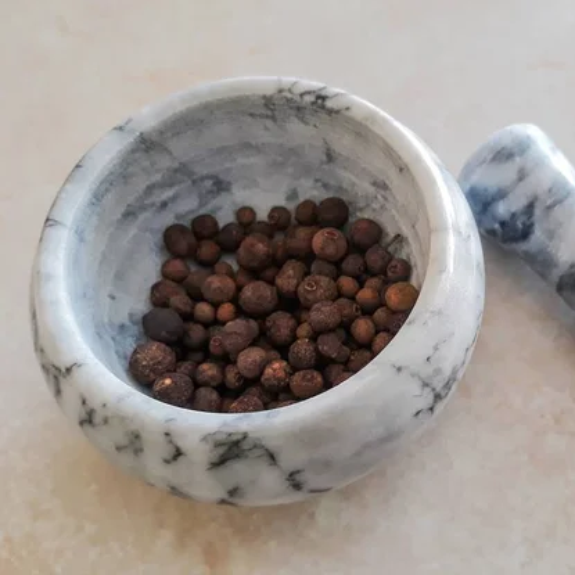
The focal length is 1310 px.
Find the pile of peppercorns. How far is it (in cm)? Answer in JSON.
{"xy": [270, 308], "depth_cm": 30.8}
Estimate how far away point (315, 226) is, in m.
0.320
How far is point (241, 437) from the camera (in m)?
0.260
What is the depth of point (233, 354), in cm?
30.0
